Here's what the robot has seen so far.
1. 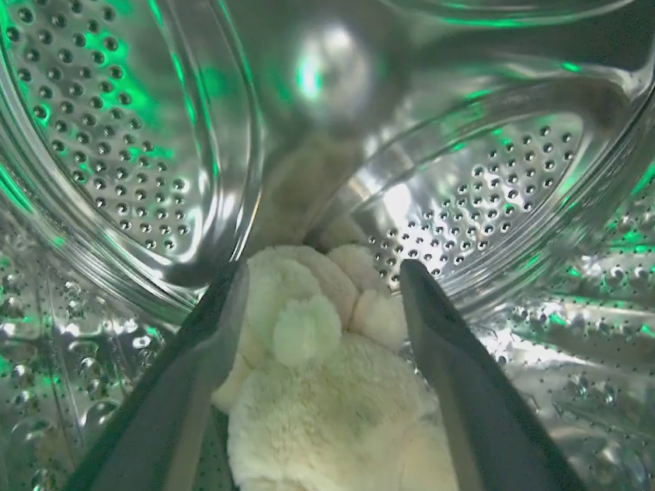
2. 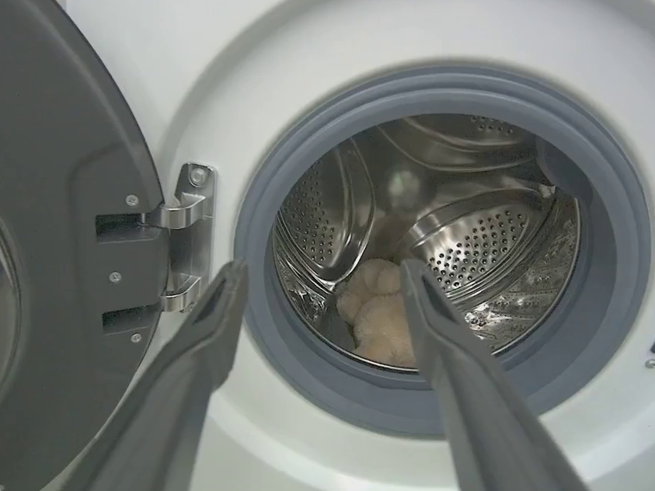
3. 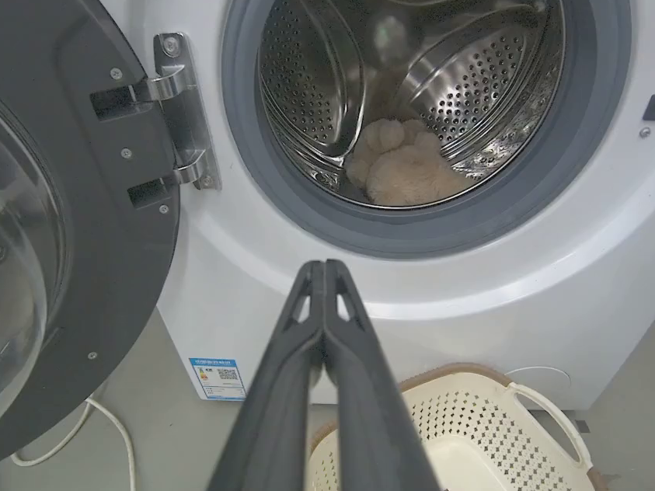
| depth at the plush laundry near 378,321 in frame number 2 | 57.4 centimetres |
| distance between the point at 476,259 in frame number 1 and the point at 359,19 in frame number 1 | 21.3 centimetres |
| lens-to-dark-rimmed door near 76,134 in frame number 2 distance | 21.8 centimetres |
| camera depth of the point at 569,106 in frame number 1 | 29.8 centimetres |
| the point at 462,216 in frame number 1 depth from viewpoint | 32.6 centimetres |
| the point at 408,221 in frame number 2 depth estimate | 68.2 centimetres |
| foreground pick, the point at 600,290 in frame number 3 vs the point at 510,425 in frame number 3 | the point at 600,290 in frame number 3 |
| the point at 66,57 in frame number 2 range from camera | 20.3 centimetres |
